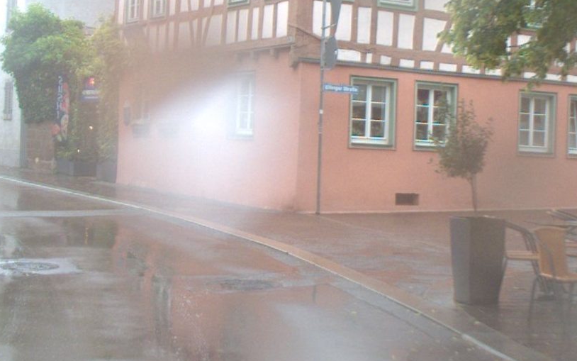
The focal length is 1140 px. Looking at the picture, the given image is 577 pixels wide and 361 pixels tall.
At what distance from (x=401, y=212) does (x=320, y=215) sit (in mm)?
2044

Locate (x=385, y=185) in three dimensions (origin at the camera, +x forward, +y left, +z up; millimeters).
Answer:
(22178, -1877, -87)

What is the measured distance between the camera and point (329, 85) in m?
21.1

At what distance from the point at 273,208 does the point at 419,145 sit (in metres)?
3.21

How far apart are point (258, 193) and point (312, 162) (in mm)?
1755

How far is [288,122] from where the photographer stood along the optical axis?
21.7 m

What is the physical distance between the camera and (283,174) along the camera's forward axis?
2170cm

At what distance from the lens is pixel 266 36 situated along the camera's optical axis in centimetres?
2216

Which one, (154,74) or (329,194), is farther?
(154,74)

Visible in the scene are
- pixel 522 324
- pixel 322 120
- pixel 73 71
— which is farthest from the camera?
pixel 73 71

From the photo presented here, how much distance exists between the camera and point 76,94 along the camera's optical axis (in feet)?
107

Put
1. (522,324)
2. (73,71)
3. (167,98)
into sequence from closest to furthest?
1. (522,324)
2. (167,98)
3. (73,71)

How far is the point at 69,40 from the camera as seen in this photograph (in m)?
33.2

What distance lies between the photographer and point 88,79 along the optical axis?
31226mm

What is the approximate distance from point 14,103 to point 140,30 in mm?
10739

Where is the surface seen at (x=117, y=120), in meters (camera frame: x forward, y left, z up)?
(29.33, 4.37, 1.45)

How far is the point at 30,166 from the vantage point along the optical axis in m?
34.9

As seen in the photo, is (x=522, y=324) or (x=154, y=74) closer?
(x=522, y=324)

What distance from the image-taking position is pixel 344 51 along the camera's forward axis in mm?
21814

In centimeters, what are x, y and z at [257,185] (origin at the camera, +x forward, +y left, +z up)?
(2269, 61, -9)

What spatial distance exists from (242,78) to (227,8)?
1425 mm

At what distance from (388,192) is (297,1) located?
3970mm

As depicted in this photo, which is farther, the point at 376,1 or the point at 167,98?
the point at 167,98
